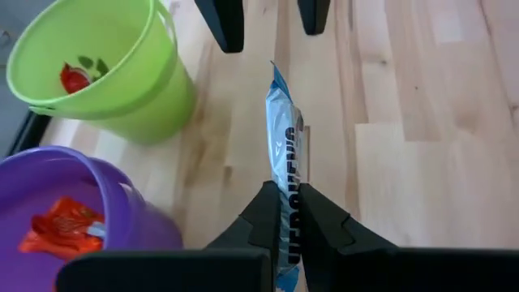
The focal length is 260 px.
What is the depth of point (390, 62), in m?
0.28
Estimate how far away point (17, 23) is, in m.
0.49
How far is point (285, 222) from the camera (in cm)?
9.2
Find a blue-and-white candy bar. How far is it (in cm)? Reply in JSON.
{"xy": [285, 154], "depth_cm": 10.0}
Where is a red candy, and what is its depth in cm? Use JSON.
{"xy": [73, 79], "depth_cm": 27.4}
